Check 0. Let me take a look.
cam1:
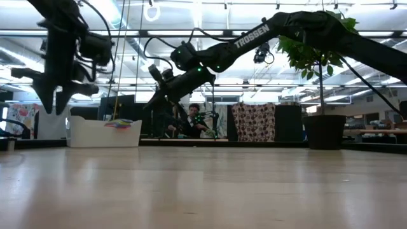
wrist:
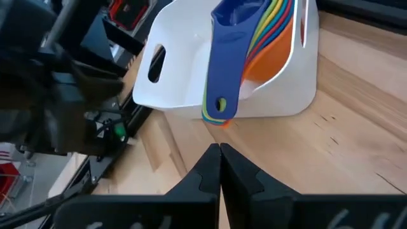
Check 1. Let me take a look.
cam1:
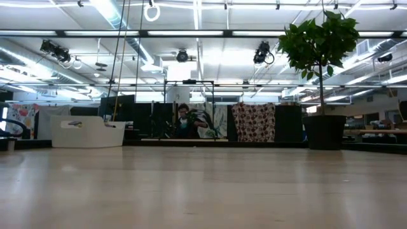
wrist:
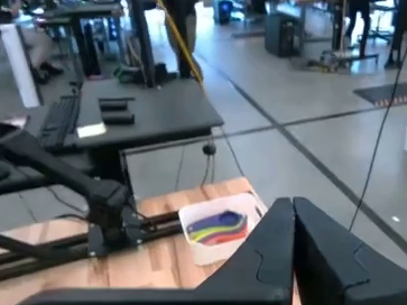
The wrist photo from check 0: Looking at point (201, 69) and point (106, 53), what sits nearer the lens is point (201, 69).
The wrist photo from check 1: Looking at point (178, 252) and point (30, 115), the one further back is point (30, 115).
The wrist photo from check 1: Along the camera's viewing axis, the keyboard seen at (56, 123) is 134.2 centimetres out.
